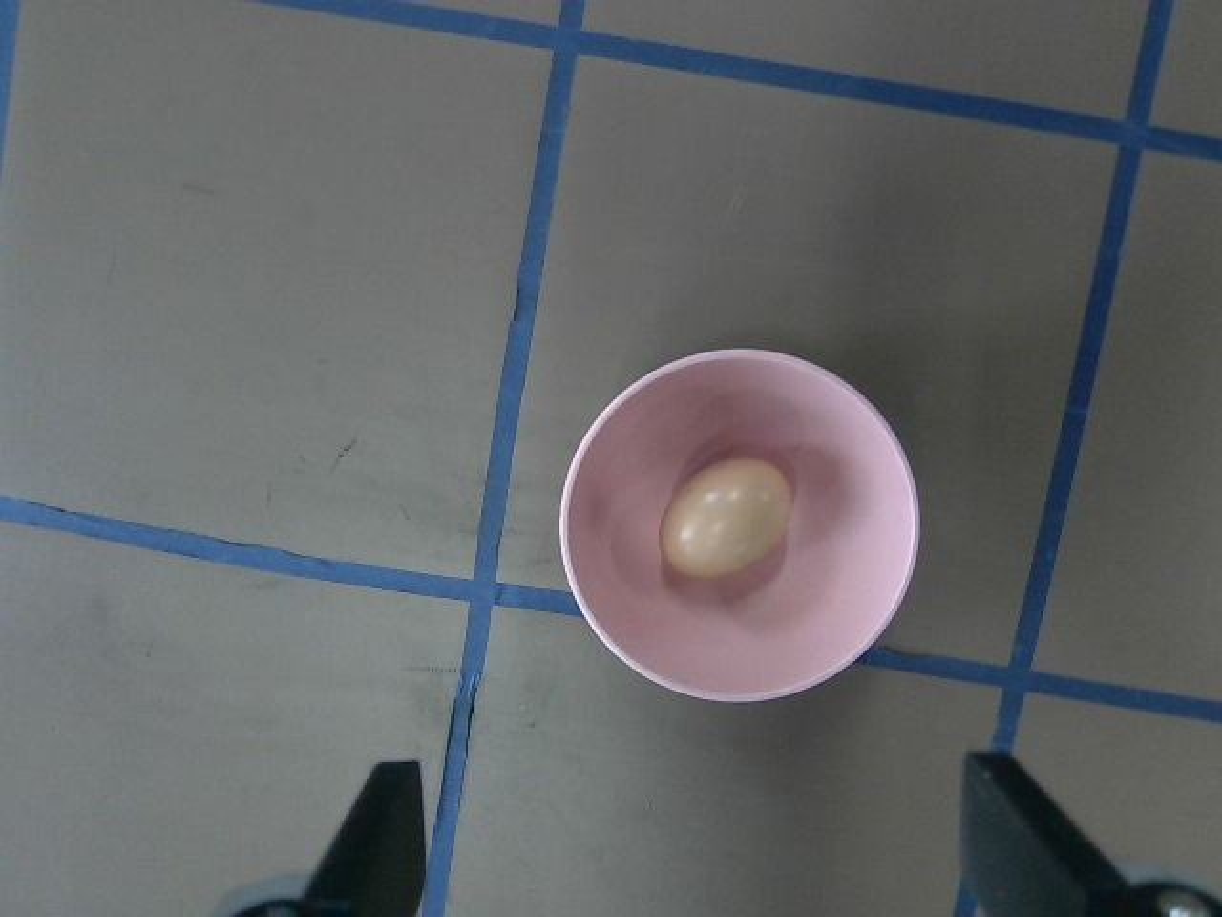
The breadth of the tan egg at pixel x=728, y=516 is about 5.7 centimetres.
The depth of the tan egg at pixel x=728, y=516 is 35.8 centimetres.
